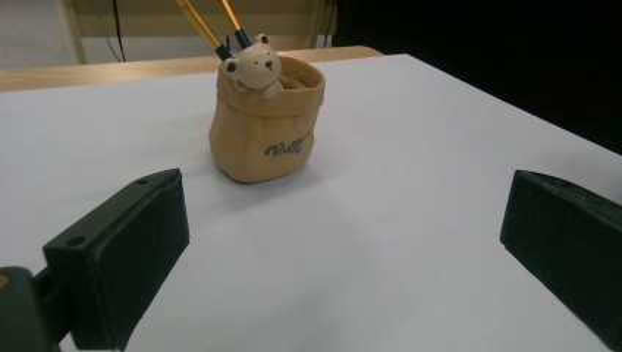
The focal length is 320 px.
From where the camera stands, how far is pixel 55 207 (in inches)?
7.71

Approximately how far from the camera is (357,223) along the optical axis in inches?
9.28

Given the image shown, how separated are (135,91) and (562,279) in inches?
14.15

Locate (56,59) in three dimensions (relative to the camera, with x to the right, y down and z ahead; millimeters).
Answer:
(-1438, -661, 1785)

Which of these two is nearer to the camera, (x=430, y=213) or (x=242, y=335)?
(x=242, y=335)

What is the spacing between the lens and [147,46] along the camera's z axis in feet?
6.535

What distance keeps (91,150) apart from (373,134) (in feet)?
0.849

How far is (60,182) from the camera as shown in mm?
212

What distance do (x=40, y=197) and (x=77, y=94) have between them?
0.461 feet

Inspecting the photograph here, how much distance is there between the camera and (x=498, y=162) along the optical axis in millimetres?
349

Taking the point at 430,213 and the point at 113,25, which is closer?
the point at 430,213

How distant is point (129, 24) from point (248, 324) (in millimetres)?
1518

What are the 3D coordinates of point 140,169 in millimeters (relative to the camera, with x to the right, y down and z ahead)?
(-128, -5, 237)

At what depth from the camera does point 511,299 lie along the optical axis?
20.8 centimetres

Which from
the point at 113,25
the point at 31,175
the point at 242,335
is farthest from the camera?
the point at 113,25

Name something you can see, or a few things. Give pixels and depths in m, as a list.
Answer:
- tan sack-shaped pen holder (266, 125): 0.215 m

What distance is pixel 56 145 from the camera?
0.783 feet

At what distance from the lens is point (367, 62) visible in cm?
53.1
